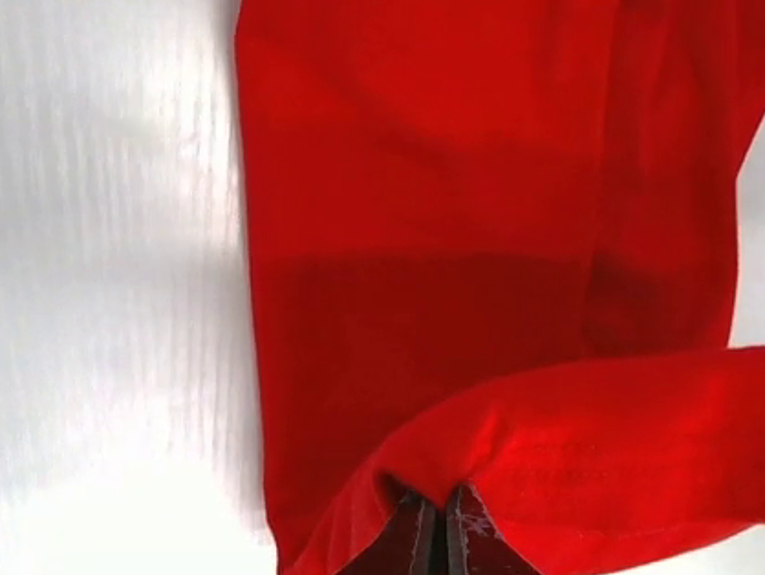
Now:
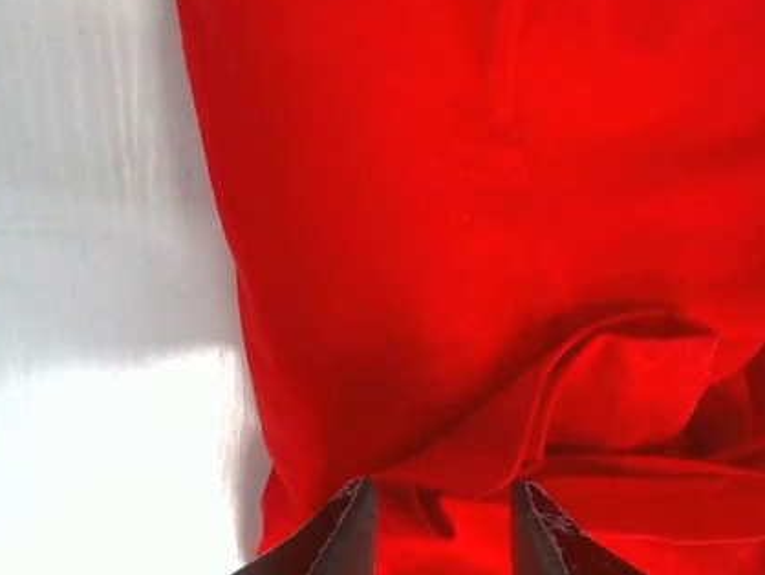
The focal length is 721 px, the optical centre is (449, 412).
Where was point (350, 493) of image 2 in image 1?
on the gripper
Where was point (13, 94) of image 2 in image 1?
out of view
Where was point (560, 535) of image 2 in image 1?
on the gripper
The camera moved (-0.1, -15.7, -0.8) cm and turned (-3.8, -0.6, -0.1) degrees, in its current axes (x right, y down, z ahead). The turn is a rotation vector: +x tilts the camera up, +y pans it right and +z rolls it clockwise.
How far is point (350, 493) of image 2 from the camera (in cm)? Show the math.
Match in image 1: it moves with the camera, so can't triangulate
Depth by eye ≈ 13.5 cm
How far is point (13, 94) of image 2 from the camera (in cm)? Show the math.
Match in image 1: out of view, so can't triangulate
Depth by eye ≈ 13.5 cm
